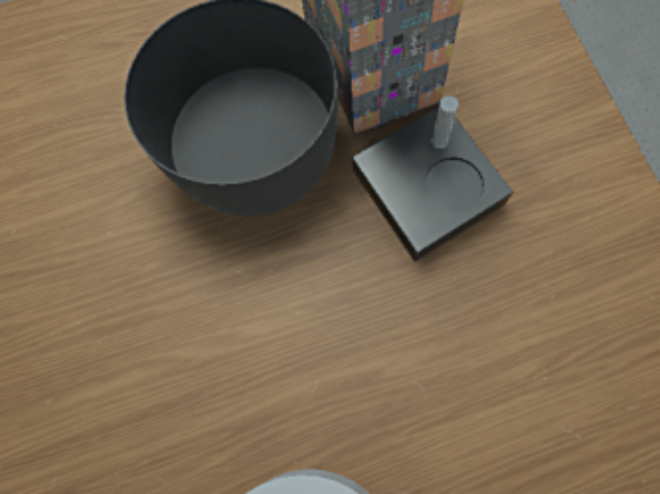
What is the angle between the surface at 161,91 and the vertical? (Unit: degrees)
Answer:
5°.
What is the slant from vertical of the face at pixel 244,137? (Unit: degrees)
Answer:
90°.
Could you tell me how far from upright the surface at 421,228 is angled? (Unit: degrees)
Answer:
90°.
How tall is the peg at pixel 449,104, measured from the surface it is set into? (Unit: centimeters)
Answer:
6 cm.
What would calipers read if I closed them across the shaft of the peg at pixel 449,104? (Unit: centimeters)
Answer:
1 cm.
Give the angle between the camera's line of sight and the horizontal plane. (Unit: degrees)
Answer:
75°.
